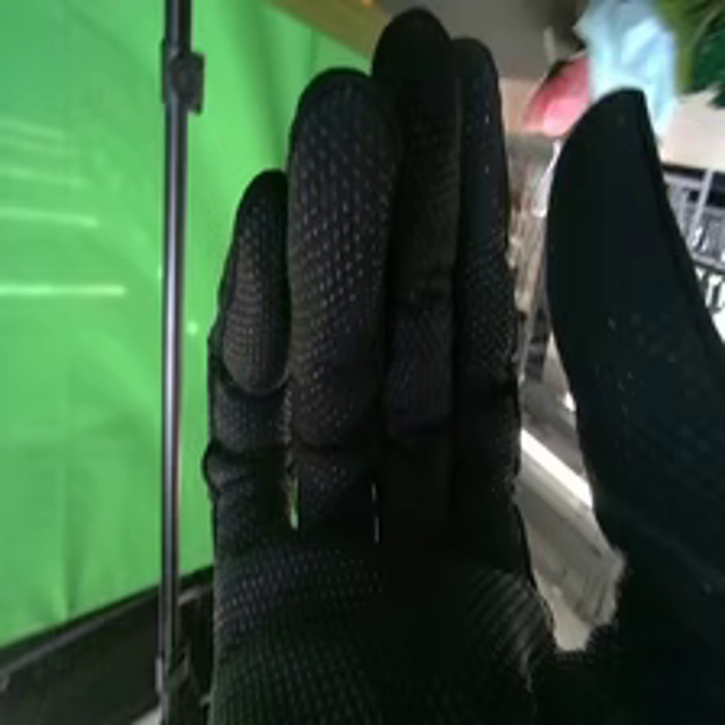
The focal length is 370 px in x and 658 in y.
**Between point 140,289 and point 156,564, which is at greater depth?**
Point 156,564

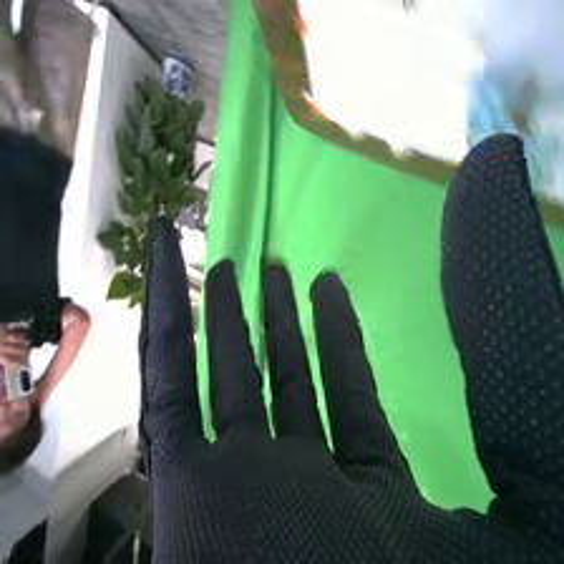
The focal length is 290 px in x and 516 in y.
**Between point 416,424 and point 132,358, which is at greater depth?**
Point 132,358

